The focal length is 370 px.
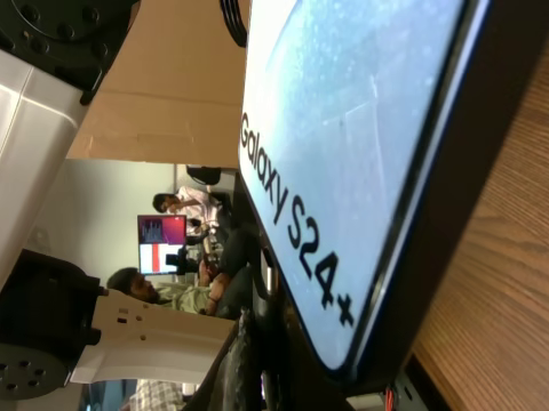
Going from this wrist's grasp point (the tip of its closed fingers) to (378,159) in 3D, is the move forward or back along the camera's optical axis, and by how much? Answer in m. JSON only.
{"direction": "back", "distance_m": 0.055}

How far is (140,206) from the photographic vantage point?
3.784 meters

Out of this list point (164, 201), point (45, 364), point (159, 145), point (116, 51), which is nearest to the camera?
point (116, 51)

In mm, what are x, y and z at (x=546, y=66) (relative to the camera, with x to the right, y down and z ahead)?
(212, -108, 282)

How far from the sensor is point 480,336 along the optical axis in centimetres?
34.3

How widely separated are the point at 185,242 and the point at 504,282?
3536 millimetres

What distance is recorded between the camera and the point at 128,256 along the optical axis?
12.828ft

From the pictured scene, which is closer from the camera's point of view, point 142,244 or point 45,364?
point 45,364

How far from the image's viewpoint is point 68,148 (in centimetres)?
21.6

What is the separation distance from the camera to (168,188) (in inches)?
147.91

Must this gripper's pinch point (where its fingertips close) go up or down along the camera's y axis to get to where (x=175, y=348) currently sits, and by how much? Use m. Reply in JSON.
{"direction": "down", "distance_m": 0.090}

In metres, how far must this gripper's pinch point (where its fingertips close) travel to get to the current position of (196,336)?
0.264

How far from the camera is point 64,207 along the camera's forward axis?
372.3 cm

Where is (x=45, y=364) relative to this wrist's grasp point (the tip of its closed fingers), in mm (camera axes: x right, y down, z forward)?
(-167, 81, 173)

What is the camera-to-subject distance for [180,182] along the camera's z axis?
3747mm

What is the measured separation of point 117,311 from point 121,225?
12.444 feet

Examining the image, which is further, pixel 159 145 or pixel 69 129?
pixel 159 145

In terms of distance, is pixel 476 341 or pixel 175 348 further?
pixel 476 341

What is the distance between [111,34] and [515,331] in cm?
36.3

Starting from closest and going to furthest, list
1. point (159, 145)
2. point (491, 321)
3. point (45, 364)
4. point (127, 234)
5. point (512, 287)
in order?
point (45, 364) < point (512, 287) < point (491, 321) < point (159, 145) < point (127, 234)

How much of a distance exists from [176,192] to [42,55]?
366.9 centimetres

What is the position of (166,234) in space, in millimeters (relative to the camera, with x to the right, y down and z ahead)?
(-1061, 286, 3663)

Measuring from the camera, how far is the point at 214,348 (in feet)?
1.108

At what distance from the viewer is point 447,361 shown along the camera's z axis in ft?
1.262

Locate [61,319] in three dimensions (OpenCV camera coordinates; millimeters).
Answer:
(-161, 86, 280)

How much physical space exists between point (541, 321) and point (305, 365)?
0.994ft
